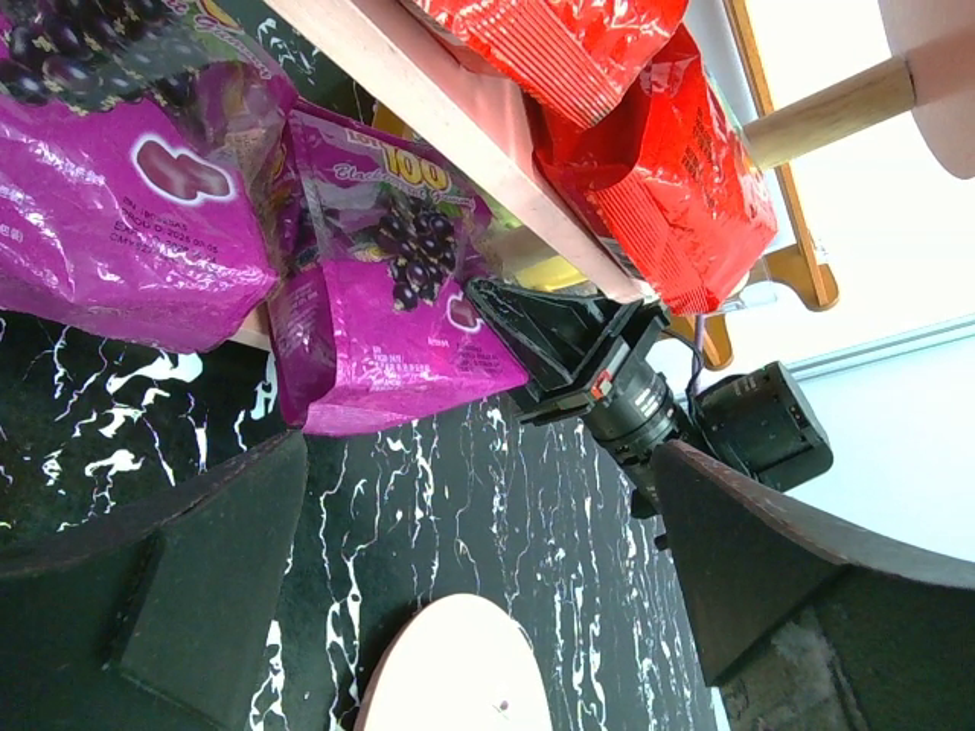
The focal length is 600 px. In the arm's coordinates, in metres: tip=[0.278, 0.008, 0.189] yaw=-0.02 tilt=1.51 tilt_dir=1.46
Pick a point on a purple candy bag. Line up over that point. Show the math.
Purple candy bag: at (381, 341)
Where the gripper would land: (103, 559)
Gap right in the image ≈ 0.042 m
Gap up in the image ≈ 0.095 m
Image right, in the arm's axes = (cos(yaw), sin(yaw)) = (cos(-0.02), sin(-0.02)) = (1.000, -0.020)
Image up, in the arm's axes = (-sin(yaw), cos(yaw)) = (0.020, 1.000)
Move = gap right * image right + gap up * image up = 0.042 * (1.000, -0.020) + 0.095 * (0.020, 1.000) = (0.044, 0.094) m
New position = tip + move = (0.278, 0.008) + (0.044, 0.094) = (0.322, 0.102) m
Distance to move = sqrt(0.044^2 + 0.094^2) = 0.104 m
Already lined up (within 0.02 m)? 0.104 >= 0.02, so no
